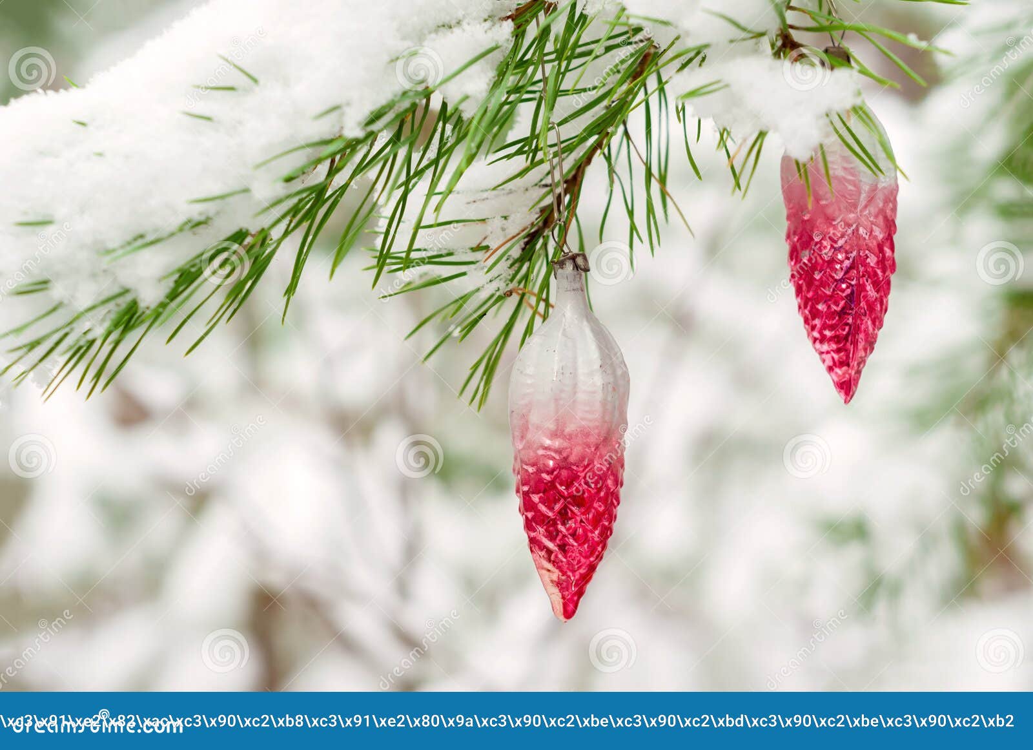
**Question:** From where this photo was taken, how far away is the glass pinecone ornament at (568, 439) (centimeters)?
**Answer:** About 27.1 centimeters.

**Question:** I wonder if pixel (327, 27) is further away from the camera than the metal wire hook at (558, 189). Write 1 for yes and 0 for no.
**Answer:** 0

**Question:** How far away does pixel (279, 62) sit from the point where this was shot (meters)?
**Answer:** About 0.252 meters.

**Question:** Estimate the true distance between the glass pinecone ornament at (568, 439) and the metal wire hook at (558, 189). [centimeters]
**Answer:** About 6.9 centimeters.

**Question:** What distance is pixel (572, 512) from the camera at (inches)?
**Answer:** About 10.9 inches.

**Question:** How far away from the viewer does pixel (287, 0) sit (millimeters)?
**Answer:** About 261 millimeters.

